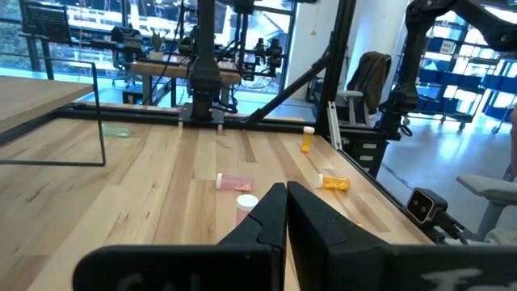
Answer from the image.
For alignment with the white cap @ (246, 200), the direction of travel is left.
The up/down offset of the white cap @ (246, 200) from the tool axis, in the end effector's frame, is 115 millimetres down.
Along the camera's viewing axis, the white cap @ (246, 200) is 321 millimetres out.
